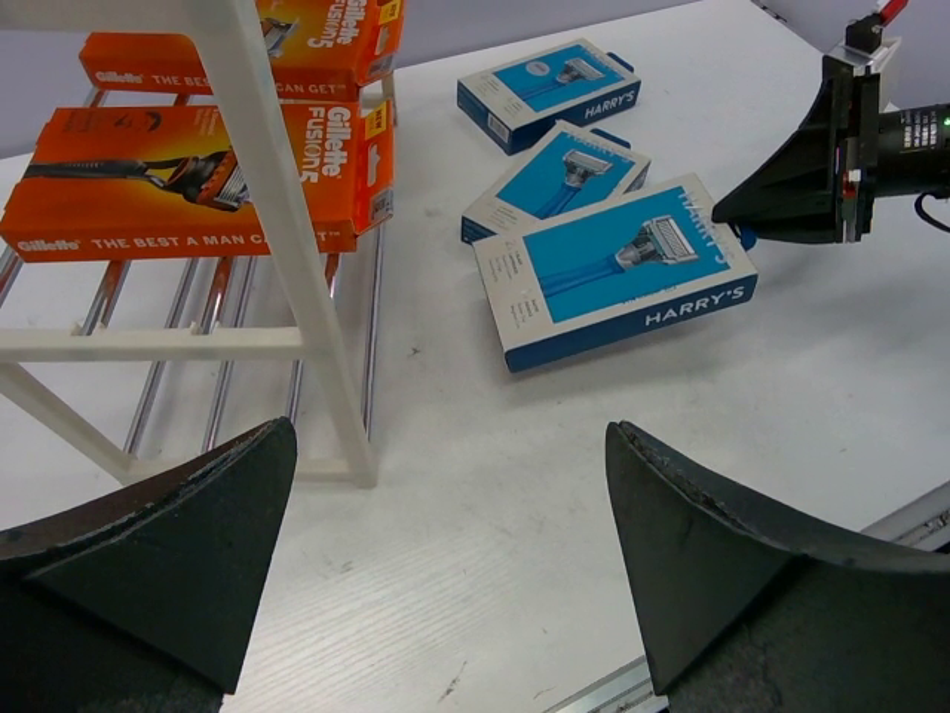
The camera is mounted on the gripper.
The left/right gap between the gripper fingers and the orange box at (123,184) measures 7.2 inches left.
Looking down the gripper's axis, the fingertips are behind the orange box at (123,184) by 7.3 inches.
